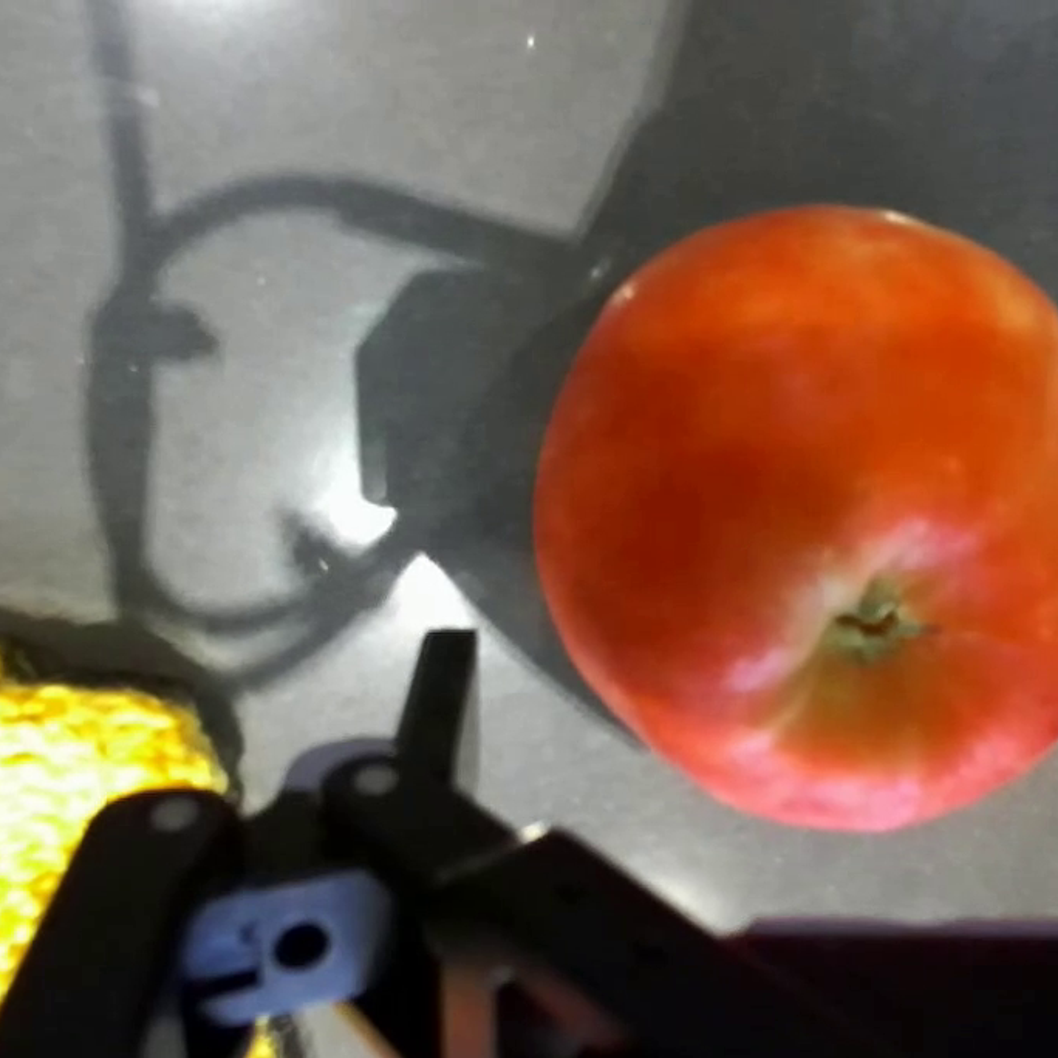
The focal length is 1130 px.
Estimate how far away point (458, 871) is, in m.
0.095
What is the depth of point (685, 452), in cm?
13.2
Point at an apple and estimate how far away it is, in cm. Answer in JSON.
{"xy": [834, 466], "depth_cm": 12.6}
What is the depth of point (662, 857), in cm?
23.3
